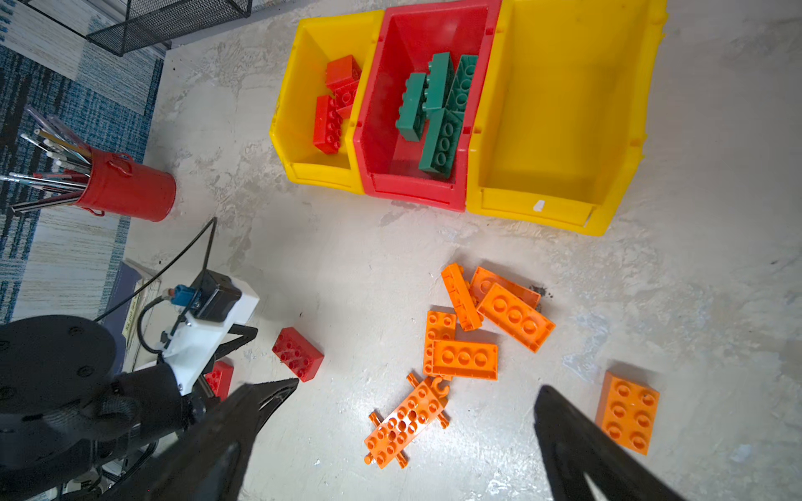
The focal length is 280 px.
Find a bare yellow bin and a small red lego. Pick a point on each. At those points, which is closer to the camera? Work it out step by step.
Bare yellow bin: at (555, 153), depth ~ 29.0 cm
Small red lego: at (296, 352), depth ~ 35.3 cm
Depths: 29.0 < 35.3
Closer: bare yellow bin
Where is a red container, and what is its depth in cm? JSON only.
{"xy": [424, 30], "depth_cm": 30.3}
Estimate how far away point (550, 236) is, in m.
0.284
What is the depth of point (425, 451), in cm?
30.1
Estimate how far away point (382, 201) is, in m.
0.360
